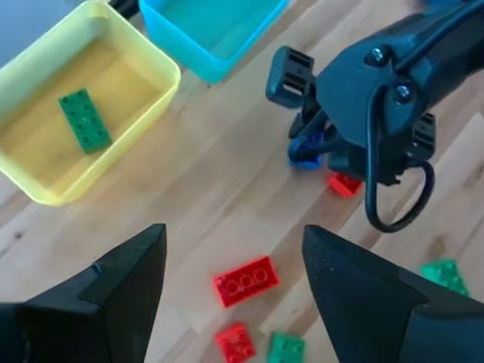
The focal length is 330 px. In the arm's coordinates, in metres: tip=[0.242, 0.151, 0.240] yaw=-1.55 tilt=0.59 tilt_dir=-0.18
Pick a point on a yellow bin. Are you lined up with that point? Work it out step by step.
Yellow bin: at (93, 54)
Spot straight below the gripper: (190, 255)
Gap right in the image ≈ -0.117 m
Gap up in the image ≈ 0.225 m
Image right, in the arm's axes = (cos(yaw), sin(yaw)) = (cos(-1.55), sin(-1.55)) = (0.021, -1.000)
Image up, in the arm's axes = (-sin(yaw), cos(yaw)) = (1.000, 0.021)
Move = gap right * image right + gap up * image up = -0.117 * (0.021, -1.000) + 0.225 * (1.000, 0.021) = (0.223, 0.122) m
Goal = tip + move = (0.242, 0.151) + (0.223, 0.122) = (0.465, 0.273) m
Distance to move = sqrt(0.223^2 + 0.122^2) = 0.254 m
Lined up (within 0.02 m)? 0.254 >= 0.02, so no
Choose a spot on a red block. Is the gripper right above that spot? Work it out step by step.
Red block: at (252, 278)
Spot straight below the gripper: (190, 255)
Gap right in the image ≈ 0.065 m
Gap up in the image ≈ -0.024 m
Image right, in the arm's axes = (cos(yaw), sin(yaw)) = (cos(-1.55), sin(-1.55)) = (0.021, -1.000)
Image up, in the arm's axes = (-sin(yaw), cos(yaw)) = (1.000, 0.021)
Move = gap right * image right + gap up * image up = 0.065 * (0.021, -1.000) + (-0.024) * (1.000, 0.021) = (-0.023, -0.066) m
Goal = tip + move = (0.242, 0.151) + (-0.023, -0.066) = (0.219, 0.085) m
Distance to move = sqrt((-0.023)^2 + (-0.066)^2) = 0.070 m
Lined up (within 0.02 m)? 0.070 >= 0.02, so no
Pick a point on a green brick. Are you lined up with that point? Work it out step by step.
Green brick: at (285, 344)
Spot straight below the gripper: (190, 255)
Gap right in the image ≈ 0.100 m
Gap up in the image ≈ -0.091 m
Image right, in the arm's axes = (cos(yaw), sin(yaw)) = (cos(-1.55), sin(-1.55)) = (0.021, -1.000)
Image up, in the arm's axes = (-sin(yaw), cos(yaw)) = (1.000, 0.021)
Move = gap right * image right + gap up * image up = 0.100 * (0.021, -1.000) + (-0.091) * (1.000, 0.021) = (-0.089, -0.102) m
Goal = tip + move = (0.242, 0.151) + (-0.089, -0.102) = (0.153, 0.049) m
Distance to move = sqrt((-0.089)^2 + (-0.102)^2) = 0.135 m
Lined up (within 0.02 m)? 0.135 >= 0.02, so no
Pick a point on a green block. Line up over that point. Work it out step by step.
Green block: at (78, 106)
Spot straight below the gripper: (190, 255)
Gap right in the image ≈ -0.124 m
Gap up in the image ≈ 0.154 m
Image right, in the arm's axes = (cos(yaw), sin(yaw)) = (cos(-1.55), sin(-1.55)) = (0.021, -1.000)
Image up, in the arm's axes = (-sin(yaw), cos(yaw)) = (1.000, 0.021)
Move = gap right * image right + gap up * image up = -0.124 * (0.021, -1.000) + 0.154 * (1.000, 0.021) = (0.151, 0.127) m
Goal = tip + move = (0.242, 0.151) + (0.151, 0.127) = (0.393, 0.278) m
Distance to move = sqrt(0.151^2 + 0.127^2) = 0.197 m
Lined up before moving (within 0.02 m)? 0.197 >= 0.02, so no
